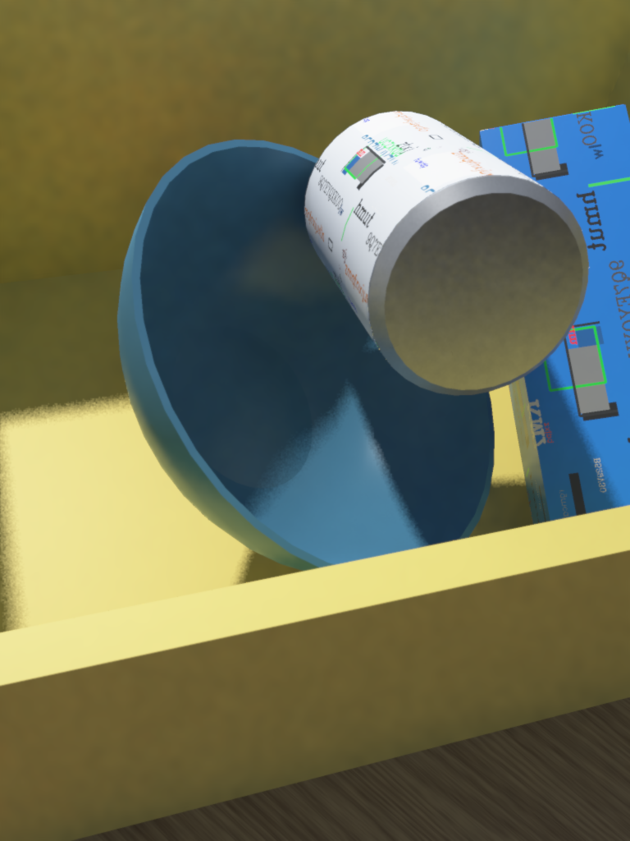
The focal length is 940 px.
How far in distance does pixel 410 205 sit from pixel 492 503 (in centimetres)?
21.0

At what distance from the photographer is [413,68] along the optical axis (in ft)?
1.513

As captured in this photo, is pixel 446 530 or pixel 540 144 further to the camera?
pixel 540 144

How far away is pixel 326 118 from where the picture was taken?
472 mm

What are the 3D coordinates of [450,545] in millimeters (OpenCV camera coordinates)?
(36, 33, 250)

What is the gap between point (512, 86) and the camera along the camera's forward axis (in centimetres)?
48.7

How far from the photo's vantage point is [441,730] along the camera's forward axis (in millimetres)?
368

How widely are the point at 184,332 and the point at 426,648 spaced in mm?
165

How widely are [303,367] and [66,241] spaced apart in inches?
6.48

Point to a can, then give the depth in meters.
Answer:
(445, 252), 0.286 meters

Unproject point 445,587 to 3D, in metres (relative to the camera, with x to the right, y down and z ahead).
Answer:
(0.034, 0.043, 0.243)

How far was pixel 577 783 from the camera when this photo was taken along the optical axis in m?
0.387

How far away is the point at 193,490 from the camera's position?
0.297 m

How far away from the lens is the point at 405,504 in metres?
0.384

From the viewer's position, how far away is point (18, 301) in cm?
49.9

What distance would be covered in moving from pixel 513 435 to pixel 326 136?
0.594 ft

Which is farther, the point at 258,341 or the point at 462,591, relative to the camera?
the point at 258,341

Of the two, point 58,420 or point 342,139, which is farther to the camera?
point 58,420
